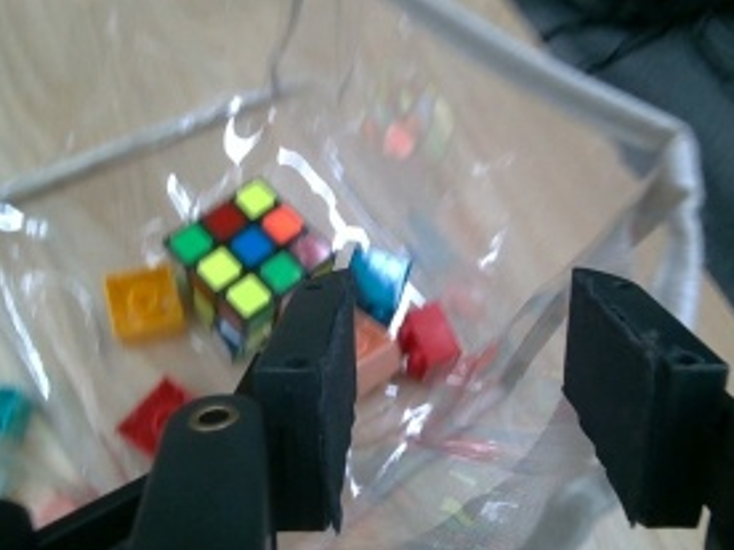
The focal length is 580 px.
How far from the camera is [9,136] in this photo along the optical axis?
342 mm

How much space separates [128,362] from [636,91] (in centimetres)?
149.6

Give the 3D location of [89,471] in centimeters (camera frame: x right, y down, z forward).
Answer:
(-12.4, 8.9, 27.1)

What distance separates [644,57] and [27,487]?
1678mm

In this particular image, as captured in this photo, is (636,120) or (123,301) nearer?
(636,120)

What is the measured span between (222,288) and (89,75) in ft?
0.663

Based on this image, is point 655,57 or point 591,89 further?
point 655,57

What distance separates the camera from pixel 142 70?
376mm

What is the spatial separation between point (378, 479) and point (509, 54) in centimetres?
21.7

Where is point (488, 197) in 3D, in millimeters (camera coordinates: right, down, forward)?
(81, -51, 379)

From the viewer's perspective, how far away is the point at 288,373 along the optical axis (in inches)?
2.80

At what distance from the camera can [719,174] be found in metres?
1.360

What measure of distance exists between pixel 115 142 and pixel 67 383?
5.64 inches

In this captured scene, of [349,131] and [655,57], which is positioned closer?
[349,131]

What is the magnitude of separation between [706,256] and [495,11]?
103.0 centimetres

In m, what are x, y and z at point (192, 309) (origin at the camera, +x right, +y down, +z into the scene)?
(-0.090, 0.018, 0.310)

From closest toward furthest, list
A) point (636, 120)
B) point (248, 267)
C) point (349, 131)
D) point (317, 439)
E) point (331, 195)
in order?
point (317, 439)
point (636, 120)
point (248, 267)
point (331, 195)
point (349, 131)

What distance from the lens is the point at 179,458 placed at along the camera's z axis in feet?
0.204

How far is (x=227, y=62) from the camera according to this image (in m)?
0.389

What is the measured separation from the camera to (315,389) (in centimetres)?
7.1

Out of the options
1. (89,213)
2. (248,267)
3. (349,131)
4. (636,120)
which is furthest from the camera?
(349,131)

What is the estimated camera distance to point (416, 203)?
367 millimetres

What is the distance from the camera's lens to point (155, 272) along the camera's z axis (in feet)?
0.966
